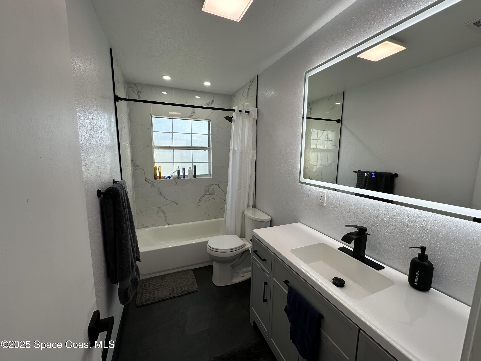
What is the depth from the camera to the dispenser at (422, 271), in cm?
91.3
